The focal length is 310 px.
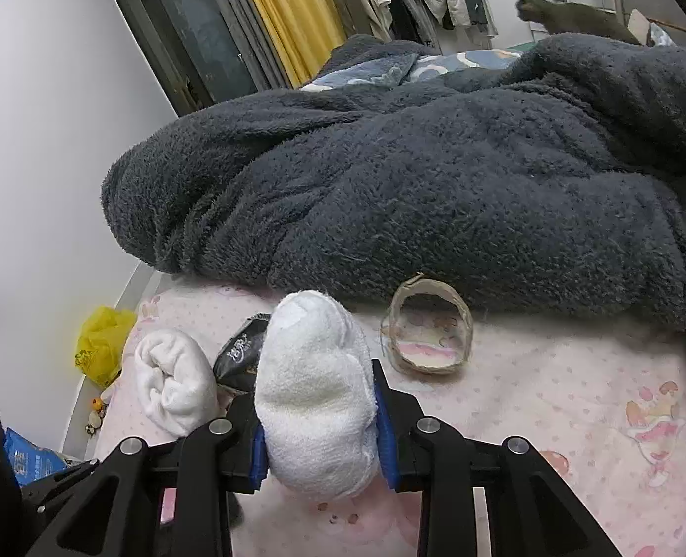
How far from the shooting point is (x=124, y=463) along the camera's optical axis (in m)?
0.051

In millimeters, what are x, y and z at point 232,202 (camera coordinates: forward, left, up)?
(233, 90, 63)

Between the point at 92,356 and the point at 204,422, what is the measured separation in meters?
1.036

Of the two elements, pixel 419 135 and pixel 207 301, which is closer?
pixel 419 135

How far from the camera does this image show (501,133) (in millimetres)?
158

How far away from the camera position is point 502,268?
14.0 cm

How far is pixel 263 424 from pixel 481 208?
0.134 meters

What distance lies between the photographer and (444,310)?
185mm

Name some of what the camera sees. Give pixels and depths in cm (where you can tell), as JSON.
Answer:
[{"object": "white sock roll", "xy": [317, 401], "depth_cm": 8.0}, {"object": "cardboard tape ring", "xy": [429, 334]}, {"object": "pink printed sheet", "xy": [573, 401], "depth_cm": 11.4}, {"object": "dark fleece blanket", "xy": [424, 178], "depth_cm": 15.7}]

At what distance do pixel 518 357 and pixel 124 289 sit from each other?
1499 mm

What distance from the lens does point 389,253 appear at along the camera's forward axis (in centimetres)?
17.0

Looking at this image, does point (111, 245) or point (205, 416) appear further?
point (111, 245)

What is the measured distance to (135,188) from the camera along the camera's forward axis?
0.731 ft

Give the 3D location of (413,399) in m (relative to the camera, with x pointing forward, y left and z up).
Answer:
(0.093, -0.024, -0.039)

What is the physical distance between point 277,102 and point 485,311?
0.282m

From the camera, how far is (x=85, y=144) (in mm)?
974

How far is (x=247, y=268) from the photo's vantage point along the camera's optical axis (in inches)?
8.99

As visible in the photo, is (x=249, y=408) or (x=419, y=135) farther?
(x=419, y=135)
